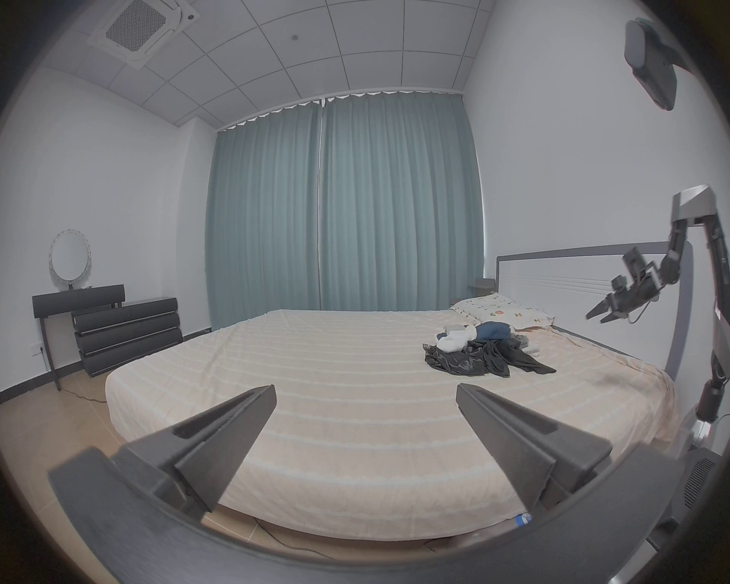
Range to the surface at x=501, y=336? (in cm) 68.6 cm
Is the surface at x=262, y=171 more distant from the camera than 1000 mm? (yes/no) Yes
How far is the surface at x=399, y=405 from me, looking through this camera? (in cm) 45.7 cm
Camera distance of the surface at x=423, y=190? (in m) 1.812 m
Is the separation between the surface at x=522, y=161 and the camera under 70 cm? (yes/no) No
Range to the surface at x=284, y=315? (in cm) 149.1 cm
